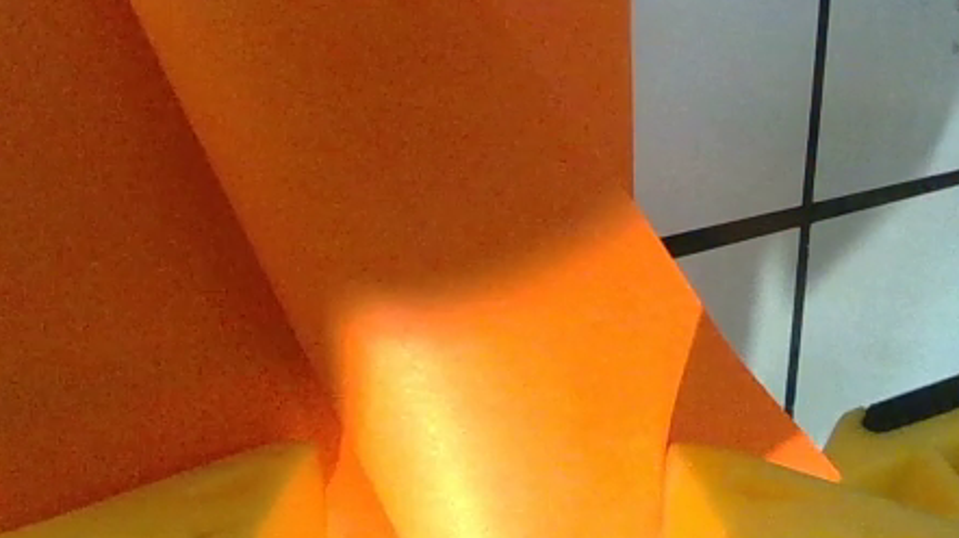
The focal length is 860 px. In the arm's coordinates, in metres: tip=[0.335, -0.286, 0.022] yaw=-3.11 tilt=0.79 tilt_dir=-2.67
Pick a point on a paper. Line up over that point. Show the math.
Paper: at (3, 189)
Spot straight below the gripper: (488, 484)
Offset right in the image ≈ -0.042 m
Offset up in the image ≈ 0.036 m
Image right, in the arm's axes = (cos(yaw), sin(yaw)) = (cos(-3.11), sin(-3.11)) = (-1.000, -0.032)
Image up, in the arm's axes = (-sin(yaw), cos(yaw)) = (0.032, -1.000)
Move = offset right * image right + offset up * image up = -0.042 * (-1.000, -0.032) + 0.036 * (0.032, -1.000) = (0.043, -0.035) m
Target = tip + move = (0.335, -0.286) + (0.043, -0.035) = (0.378, -0.321) m
Distance to move = sqrt(0.043^2 + (-0.035)^2) = 0.055 m
Lined up already (within 0.02 m)? 0.055 >= 0.02, so no
